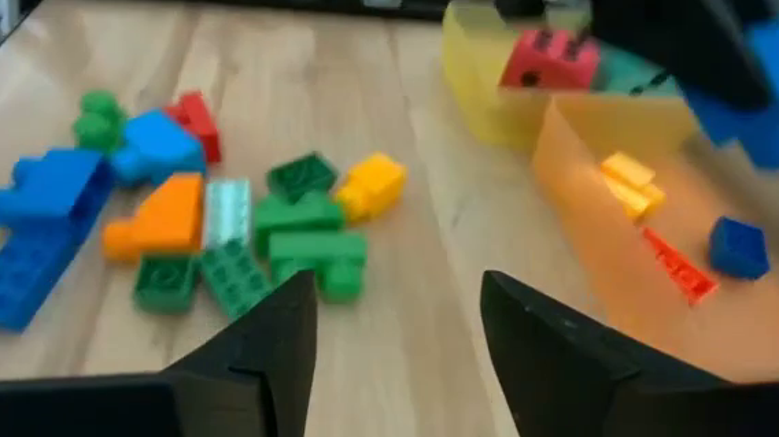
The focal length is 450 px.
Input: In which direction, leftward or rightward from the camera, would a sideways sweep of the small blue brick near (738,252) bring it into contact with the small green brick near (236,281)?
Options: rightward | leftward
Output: leftward
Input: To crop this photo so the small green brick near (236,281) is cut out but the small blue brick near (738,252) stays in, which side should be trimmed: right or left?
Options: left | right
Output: left
